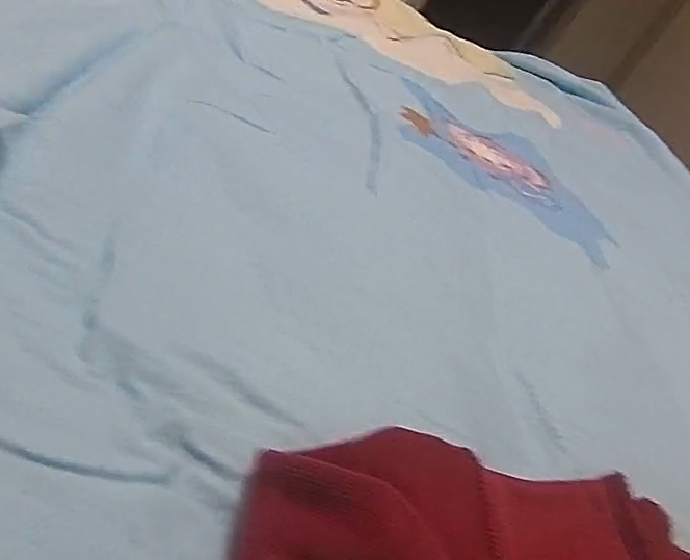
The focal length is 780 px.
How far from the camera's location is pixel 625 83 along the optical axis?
273.3 cm

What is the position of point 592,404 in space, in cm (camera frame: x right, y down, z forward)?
(12.6, 6.0, 38.1)

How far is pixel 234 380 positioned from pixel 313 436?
0.029m

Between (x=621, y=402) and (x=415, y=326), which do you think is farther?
(x=621, y=402)

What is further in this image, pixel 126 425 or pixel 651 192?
pixel 651 192

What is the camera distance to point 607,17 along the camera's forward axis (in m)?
3.695

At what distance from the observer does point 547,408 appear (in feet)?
1.144

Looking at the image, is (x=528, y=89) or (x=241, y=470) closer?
(x=241, y=470)

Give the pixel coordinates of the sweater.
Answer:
(528, 548)

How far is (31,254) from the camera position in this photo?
0.227 metres

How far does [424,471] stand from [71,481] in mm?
104

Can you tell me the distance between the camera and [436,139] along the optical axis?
0.646 m

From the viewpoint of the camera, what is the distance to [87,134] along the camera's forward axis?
302 millimetres

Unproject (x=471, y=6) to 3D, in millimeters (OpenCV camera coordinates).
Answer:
(675, -1509, 4053)

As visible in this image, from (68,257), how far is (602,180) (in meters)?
0.811

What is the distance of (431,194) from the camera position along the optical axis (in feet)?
1.664

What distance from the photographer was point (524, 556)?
226mm

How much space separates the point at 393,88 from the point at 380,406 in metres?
0.488
